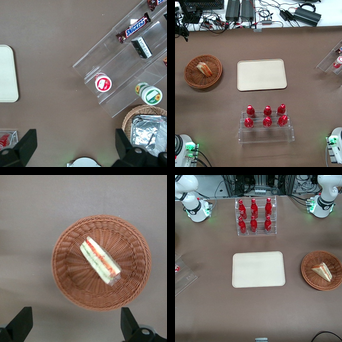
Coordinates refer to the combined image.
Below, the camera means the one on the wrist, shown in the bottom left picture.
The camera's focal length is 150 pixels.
The sandwich @ (x=100, y=260): lateral and vertical shift needed to align the TCP?
0.044 m to the right, 0.014 m up
Would the gripper still be short of the basket @ (x=76, y=282) after advancing 0.17 m in the direction it points? Reply YES or NO.
YES
Where does the basket @ (x=76, y=282) sit laterally compared with the fingertips?
0.028 m to the left
Report the distance the sandwich @ (x=100, y=260) lies ahead of the fingertips along the gripper's heading.
about 0.242 m
